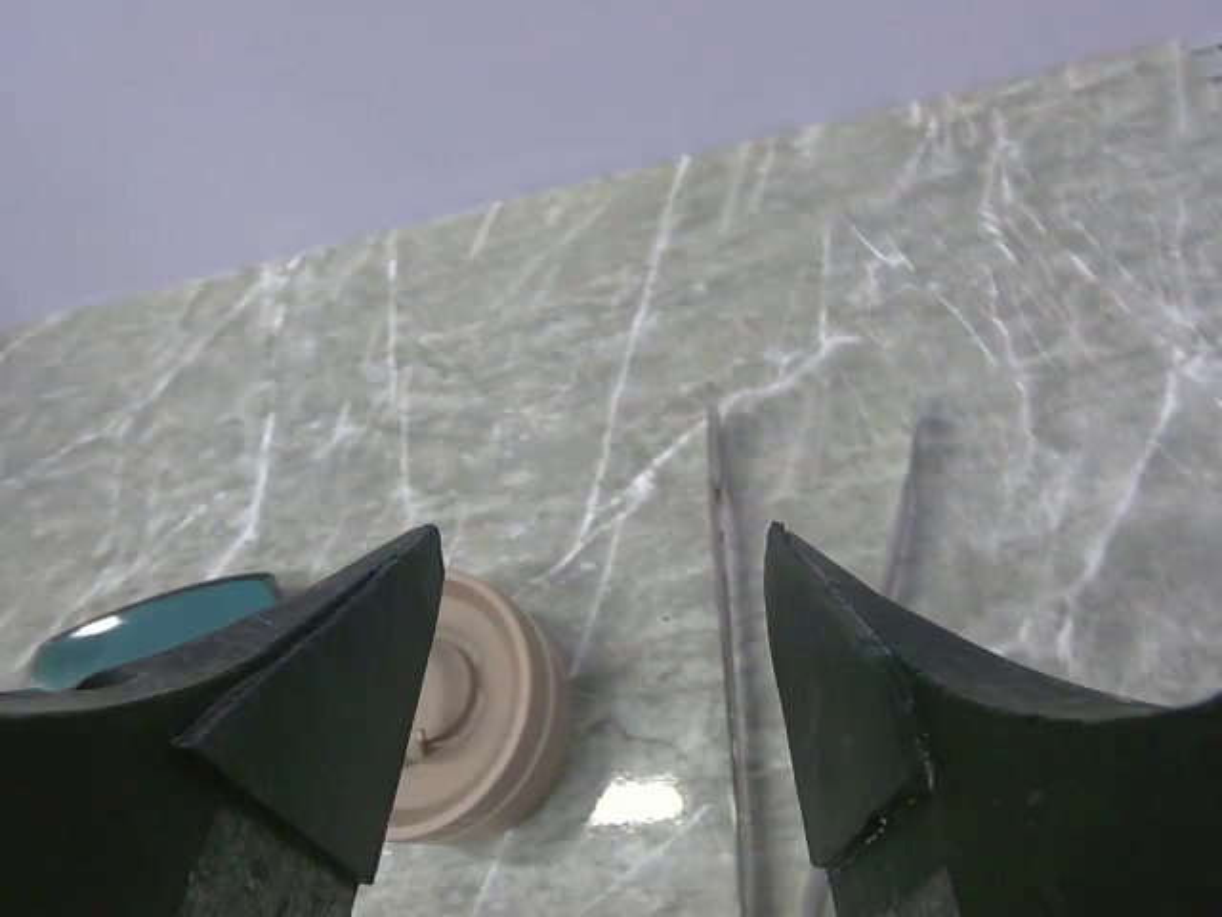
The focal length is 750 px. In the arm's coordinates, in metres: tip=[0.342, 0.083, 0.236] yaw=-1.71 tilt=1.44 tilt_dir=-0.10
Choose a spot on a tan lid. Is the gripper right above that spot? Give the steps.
Tan lid: pixel (493, 715)
Spot straight below the gripper: (767, 754)
Gap right in the picture ≈ -0.107 m
Gap up in the picture ≈ 0.011 m
Picture right, in the arm's axes = (cos(yaw), sin(yaw)) = (cos(-1.71), sin(-1.71)) = (-0.139, -0.990)
Picture up, in the arm's axes = (-sin(yaw), cos(yaw)) = (0.990, -0.139)
Move = gap right × picture right + gap up × picture up = -0.107 × (-0.139, -0.990) + 0.011 × (0.990, -0.139) = (0.026, 0.104) m
New position = tip + move = (0.342, 0.083) + (0.026, 0.104) = (0.368, 0.187) m
Length of the move = √(0.026² + 0.104²) = 0.107 m
Lined up (within 0.02 m)? 0.107 ≥ 0.02, so no
